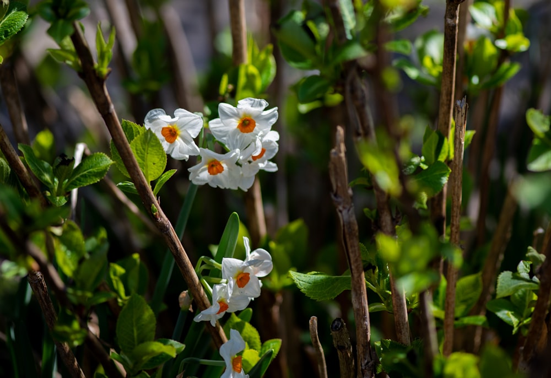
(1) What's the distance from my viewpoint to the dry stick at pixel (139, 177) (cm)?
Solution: Around 44.3 centimetres.
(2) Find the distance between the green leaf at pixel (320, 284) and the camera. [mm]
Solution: Around 469 millimetres.
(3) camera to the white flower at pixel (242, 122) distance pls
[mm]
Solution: Around 479 millimetres.
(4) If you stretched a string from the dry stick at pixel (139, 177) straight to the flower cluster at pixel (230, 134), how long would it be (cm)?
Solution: Around 6.6 centimetres.
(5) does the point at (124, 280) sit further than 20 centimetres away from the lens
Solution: Yes.
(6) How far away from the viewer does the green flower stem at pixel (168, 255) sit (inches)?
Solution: Around 21.0 inches.
